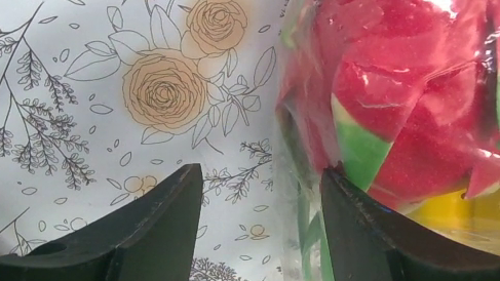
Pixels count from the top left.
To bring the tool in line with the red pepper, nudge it right.
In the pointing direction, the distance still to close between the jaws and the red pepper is 1cm.
